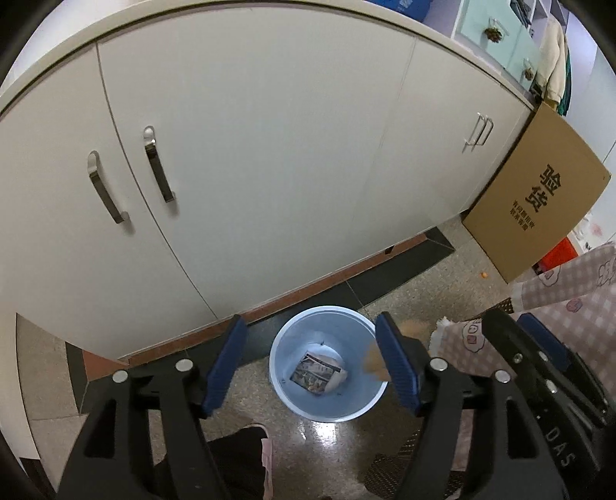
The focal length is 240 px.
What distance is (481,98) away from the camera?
1.171 ft

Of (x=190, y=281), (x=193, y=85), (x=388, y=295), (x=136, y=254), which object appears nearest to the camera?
(x=193, y=85)

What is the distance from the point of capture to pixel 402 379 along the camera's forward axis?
2.84 inches

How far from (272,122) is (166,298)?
39.7cm

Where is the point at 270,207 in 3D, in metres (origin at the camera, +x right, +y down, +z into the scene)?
(-0.064, -0.080, 0.375)

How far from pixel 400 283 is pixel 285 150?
0.729m

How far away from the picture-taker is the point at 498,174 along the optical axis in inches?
31.88

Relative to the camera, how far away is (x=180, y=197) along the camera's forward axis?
26.6 centimetres

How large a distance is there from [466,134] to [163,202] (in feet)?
2.243

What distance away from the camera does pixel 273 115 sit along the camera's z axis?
24.1 centimetres

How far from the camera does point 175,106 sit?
17.0cm

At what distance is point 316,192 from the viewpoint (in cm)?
40.1

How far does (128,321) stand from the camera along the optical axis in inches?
16.06

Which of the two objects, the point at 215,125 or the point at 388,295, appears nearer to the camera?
the point at 215,125

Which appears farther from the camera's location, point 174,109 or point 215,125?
point 215,125

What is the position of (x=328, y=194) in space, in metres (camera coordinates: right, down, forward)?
(0.034, -0.113, 0.424)

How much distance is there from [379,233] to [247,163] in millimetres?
517

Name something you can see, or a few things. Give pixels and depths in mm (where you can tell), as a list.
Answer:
- cardboard sheet [539, 192]
- light blue bin [327, 403]: 522 mm
